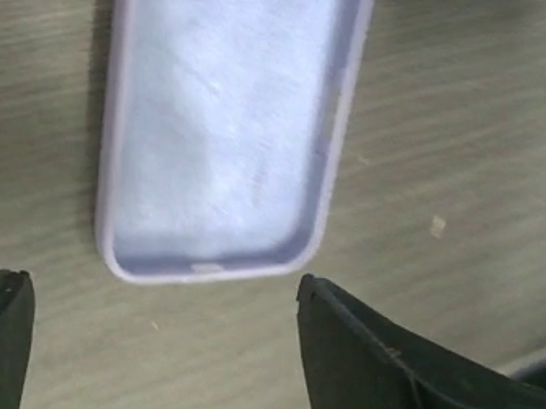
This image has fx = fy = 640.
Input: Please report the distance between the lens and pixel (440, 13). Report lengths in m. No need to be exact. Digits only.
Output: 0.23
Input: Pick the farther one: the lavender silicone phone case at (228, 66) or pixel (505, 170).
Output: pixel (505, 170)
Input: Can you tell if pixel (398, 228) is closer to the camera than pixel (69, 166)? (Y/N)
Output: N
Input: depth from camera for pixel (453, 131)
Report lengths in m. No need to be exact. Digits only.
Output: 0.25
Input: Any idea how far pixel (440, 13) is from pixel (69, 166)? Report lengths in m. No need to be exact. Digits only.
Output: 0.14
